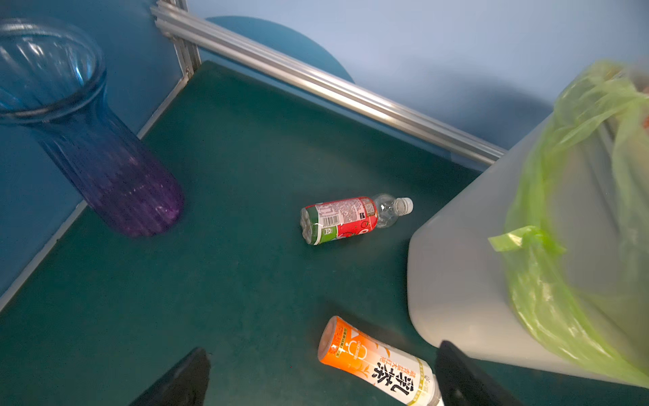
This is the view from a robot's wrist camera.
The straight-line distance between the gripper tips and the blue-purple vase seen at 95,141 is 281 mm.
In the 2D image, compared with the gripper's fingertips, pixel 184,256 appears higher.
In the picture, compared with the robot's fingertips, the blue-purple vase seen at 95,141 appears higher.
